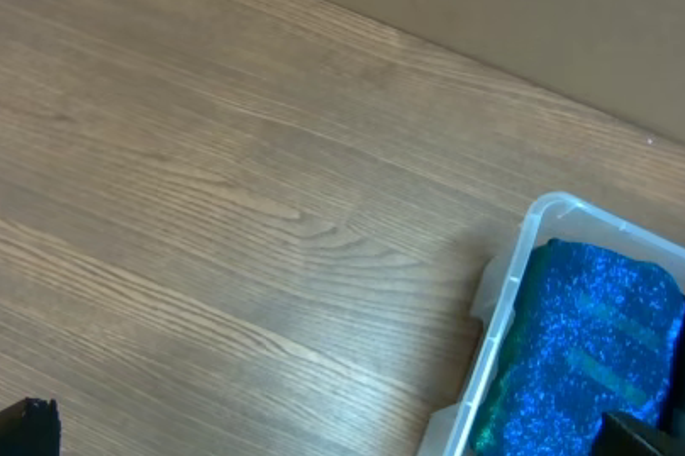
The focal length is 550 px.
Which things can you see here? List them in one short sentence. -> I can see a wood-grain surface, a clear plastic bin, a sparkly blue item inside it, and dark gripper tips at the bottom edge.
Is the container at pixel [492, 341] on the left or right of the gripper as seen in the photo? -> right
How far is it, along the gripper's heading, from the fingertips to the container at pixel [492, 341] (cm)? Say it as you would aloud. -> twenty-six centimetres
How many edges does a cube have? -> Twelve edges
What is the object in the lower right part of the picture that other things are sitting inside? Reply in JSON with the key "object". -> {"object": "translucent plastic bin"}
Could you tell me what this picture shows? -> It shows a mostly bare brown wood-grain surface seen from above, with a translucent plastic bin holding a glittery blue item at the lower right and dark gripper tips at the bottom edge.
